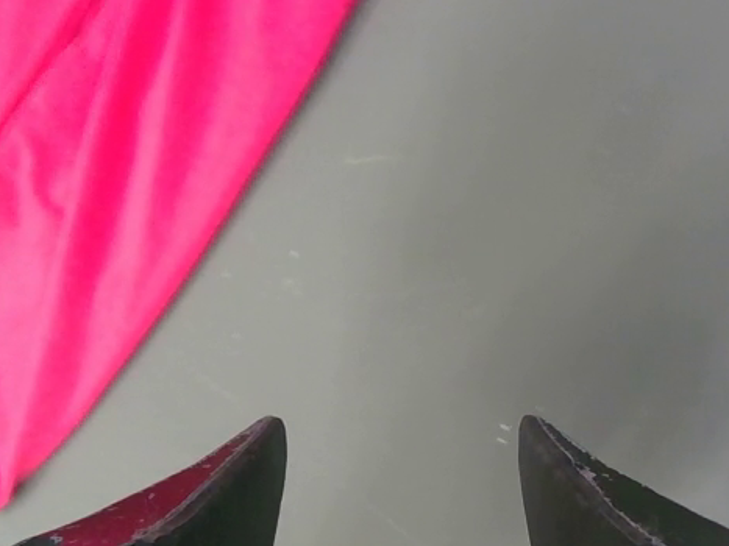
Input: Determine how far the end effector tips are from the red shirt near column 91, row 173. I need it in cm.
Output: 21.1
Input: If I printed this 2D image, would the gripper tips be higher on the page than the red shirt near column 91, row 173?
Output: no
